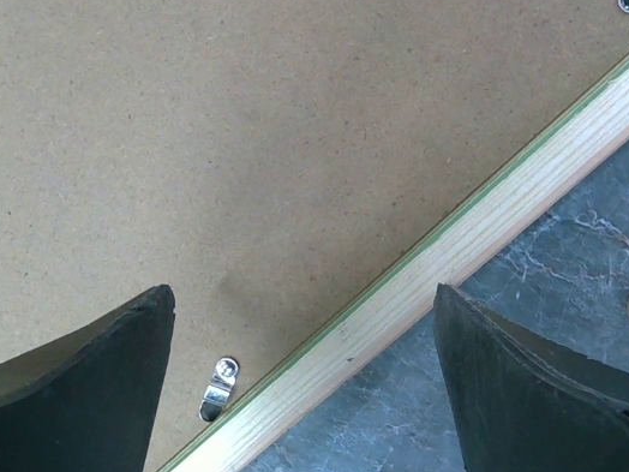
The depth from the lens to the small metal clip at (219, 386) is 18 cm.
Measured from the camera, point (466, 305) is 12 cm away.
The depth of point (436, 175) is 16 cm.
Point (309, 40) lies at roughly 16 cm from the camera.
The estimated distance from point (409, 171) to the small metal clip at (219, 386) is 10 cm.
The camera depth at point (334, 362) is 16 cm.
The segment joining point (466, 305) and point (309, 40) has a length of 9 cm.
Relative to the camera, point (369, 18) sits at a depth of 16 cm.
